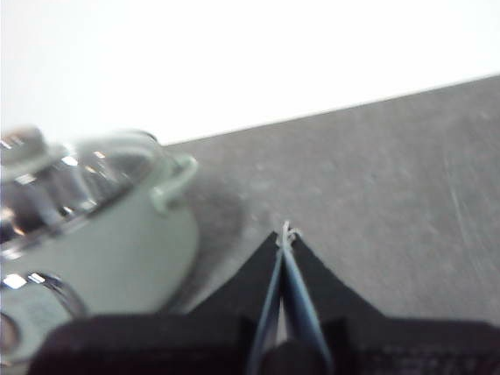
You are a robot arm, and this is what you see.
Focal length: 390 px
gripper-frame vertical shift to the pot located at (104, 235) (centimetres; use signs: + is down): 10.0
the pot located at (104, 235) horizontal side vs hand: left
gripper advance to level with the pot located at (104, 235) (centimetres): 16.6
